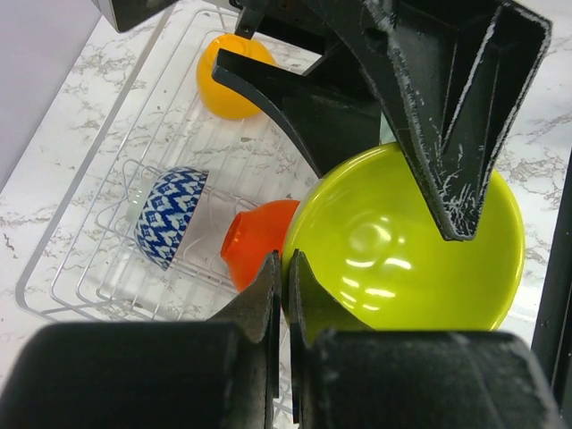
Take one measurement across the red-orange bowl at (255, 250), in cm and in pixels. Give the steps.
Physical size ≈ 8.3 cm
Edges: (237, 288), (268, 203)
Apparent size = √((268 − 237)² + (288 − 203)²) = 90 px
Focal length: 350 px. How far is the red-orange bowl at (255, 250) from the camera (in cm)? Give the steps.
Distance from the camera = focal length × physical size ÷ apparent size = 350 × 8.3 ÷ 90 = 32.3 cm
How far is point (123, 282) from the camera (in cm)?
43.8
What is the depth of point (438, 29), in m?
0.120
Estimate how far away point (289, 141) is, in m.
0.457
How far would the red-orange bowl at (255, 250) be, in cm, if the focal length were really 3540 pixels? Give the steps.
Distance from the camera = focal length × physical size ÷ apparent size = 3540 × 8.3 ÷ 90 = 326.5 cm
